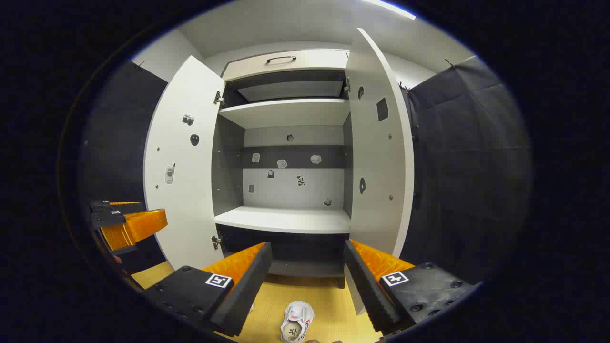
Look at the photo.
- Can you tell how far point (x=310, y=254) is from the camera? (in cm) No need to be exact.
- Roughly 58 cm from the viewpoint.
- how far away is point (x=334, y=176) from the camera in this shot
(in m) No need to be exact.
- Depth: 0.72 m.
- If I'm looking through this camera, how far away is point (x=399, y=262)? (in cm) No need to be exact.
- About 8 cm from the camera.
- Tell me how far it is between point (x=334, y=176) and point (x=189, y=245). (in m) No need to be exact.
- I get 0.68 m.
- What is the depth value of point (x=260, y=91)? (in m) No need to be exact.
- Approximately 0.61 m.
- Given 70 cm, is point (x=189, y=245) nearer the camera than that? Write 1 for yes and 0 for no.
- 1
